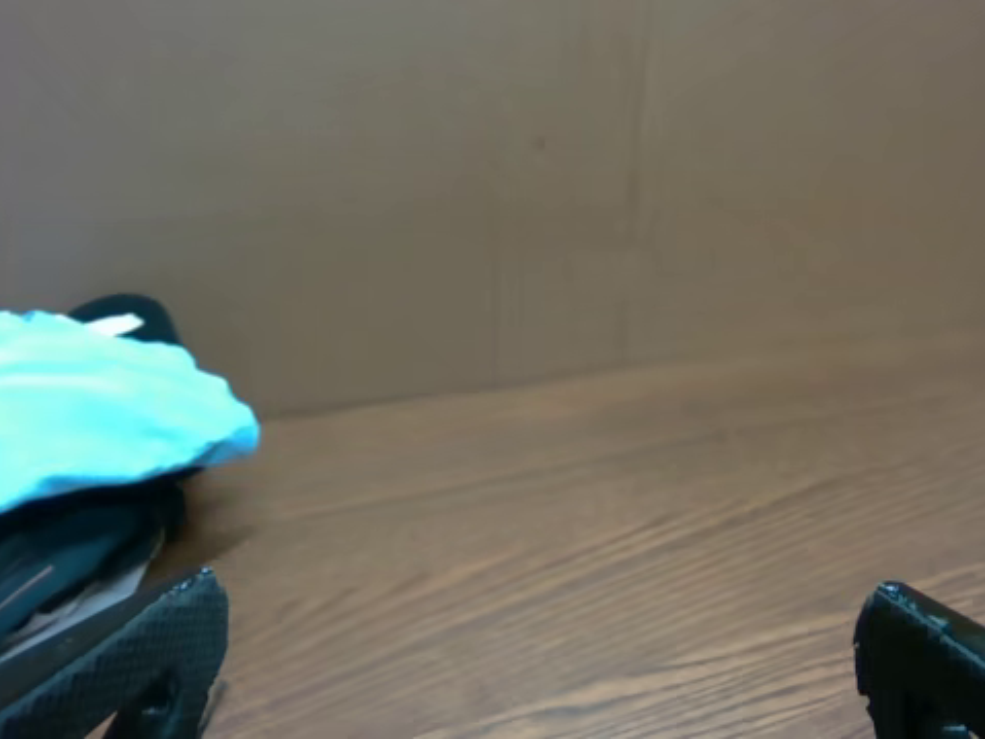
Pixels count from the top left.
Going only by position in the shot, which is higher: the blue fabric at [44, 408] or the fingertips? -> The blue fabric at [44, 408] is higher in the shot.
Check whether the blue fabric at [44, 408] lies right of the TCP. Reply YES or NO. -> NO.
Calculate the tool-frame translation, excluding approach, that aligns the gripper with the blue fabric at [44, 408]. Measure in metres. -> The gripper should go 0.273 m left and 0.105 m down.
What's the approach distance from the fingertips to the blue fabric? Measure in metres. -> Still 0.242 m.
